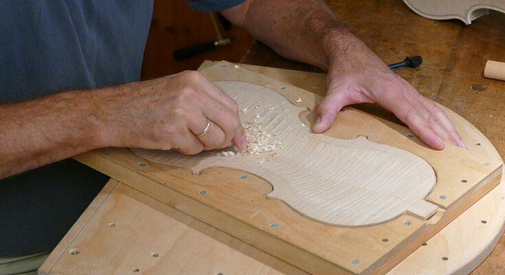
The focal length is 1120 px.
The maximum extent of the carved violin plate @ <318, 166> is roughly 1ft.
